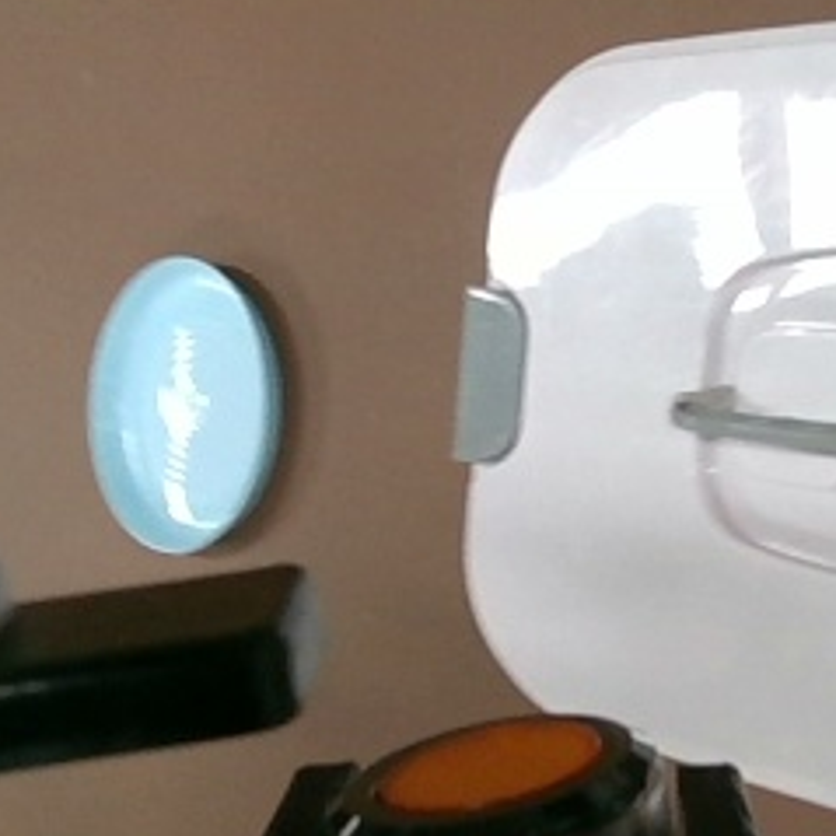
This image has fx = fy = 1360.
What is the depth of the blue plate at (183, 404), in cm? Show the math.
Real size ≈ 18.0 cm
Opposite edges: (185, 260), (185, 550)
Apparent size = 550 - 260 = 290 px
Distance from the camera = focal length · real size / apparent size = 1360 · 18.0 / 290 = 84.4 cm
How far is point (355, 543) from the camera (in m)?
0.76
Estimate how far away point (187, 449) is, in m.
0.84
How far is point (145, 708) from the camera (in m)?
0.23
